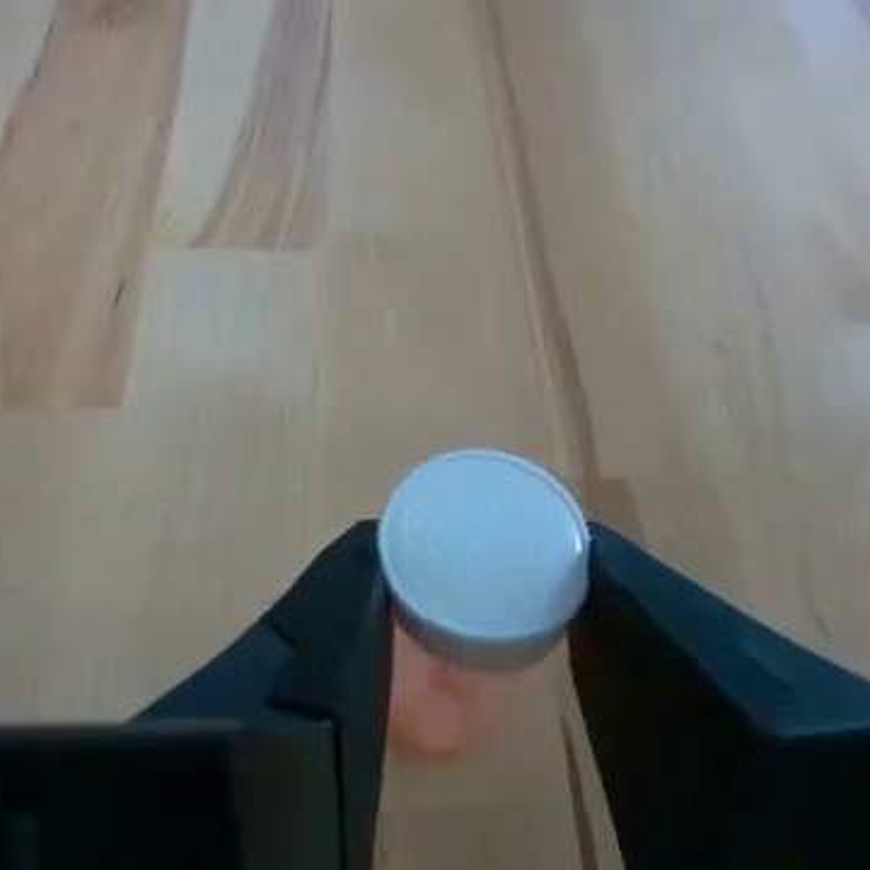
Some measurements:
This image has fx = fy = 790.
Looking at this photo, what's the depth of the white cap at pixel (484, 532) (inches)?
3.8 inches, roughly.
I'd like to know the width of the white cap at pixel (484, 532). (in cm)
About 2.5 centimetres.
